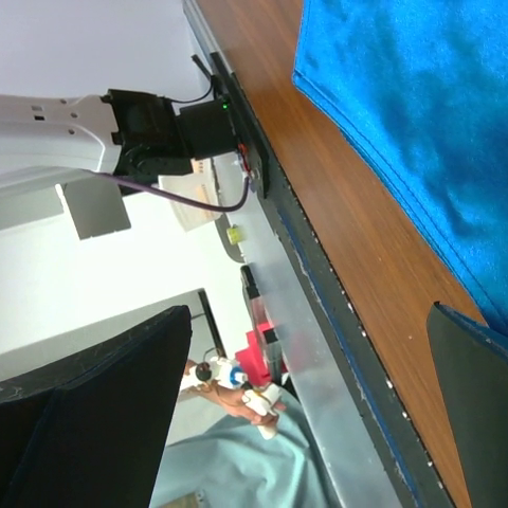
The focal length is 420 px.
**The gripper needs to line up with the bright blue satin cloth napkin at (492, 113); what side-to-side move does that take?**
right 56 mm

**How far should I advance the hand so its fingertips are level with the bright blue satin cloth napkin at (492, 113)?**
31 mm

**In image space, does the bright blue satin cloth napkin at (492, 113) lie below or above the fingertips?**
above

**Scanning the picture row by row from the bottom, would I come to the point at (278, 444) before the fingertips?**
yes

